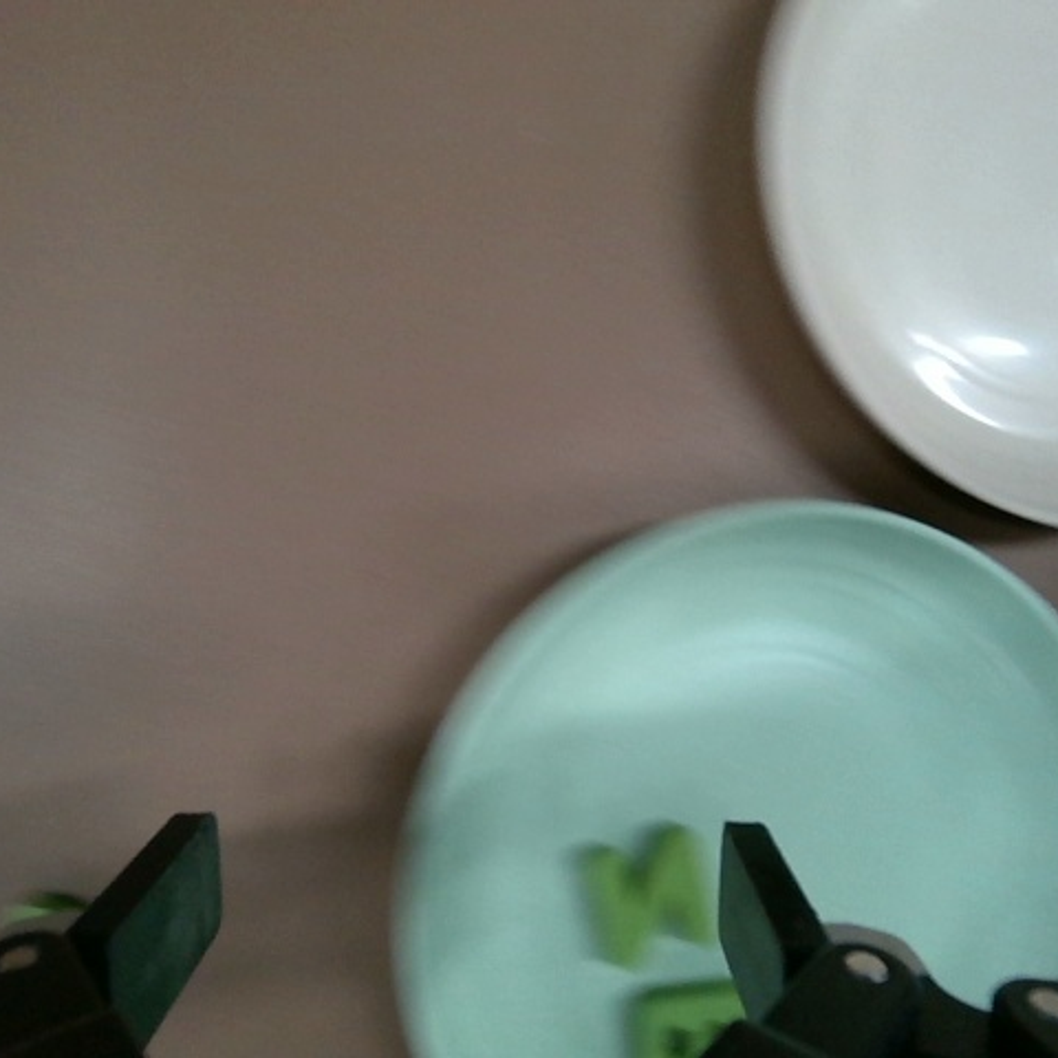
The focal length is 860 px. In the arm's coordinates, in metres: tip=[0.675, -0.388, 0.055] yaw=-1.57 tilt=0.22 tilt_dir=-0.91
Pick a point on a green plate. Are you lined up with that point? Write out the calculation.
Green plate: at (823, 673)
Going straight down, the gripper lands at: (450, 801)
Offset right in the image ≈ 0.103 m
Offset up in the image ≈ 0.027 m
Image right, in the arm's axes = (cos(yaw), sin(yaw)) = (cos(-1.57), sin(-1.57)) = (0.001, -1.000)
Image up, in the arm's axes = (-sin(yaw), cos(yaw)) = (1.000, 0.001)
Move = offset right × image right + offset up × image up = 0.103 × (0.001, -1.000) + 0.027 × (1.000, 0.001) = (0.027, -0.103) m
Goal = tip + move = (0.675, -0.388) + (0.027, -0.103) = (0.702, -0.491) m
Length of the move = √(0.027² + (-0.103)²) = 0.106 m
Lined up (within 0.02 m)? 0.106 ≥ 0.02, so no
